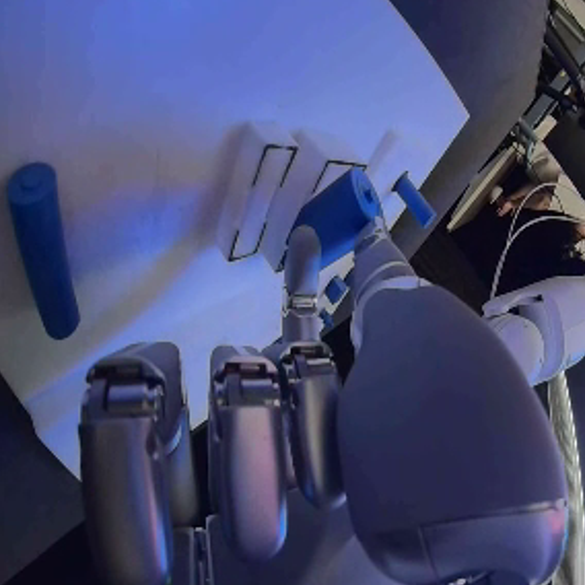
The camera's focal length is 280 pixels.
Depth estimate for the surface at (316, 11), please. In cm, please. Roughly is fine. Maybe 8 centimeters.
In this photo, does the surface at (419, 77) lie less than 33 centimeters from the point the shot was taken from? Yes.
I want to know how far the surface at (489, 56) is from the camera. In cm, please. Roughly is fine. Roughly 18 centimeters.
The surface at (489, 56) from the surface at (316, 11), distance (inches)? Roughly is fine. It comes to 9 inches.
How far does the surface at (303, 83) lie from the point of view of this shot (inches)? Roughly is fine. It's 4 inches away.
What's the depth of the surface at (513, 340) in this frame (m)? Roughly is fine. Approximately 0.25 meters.
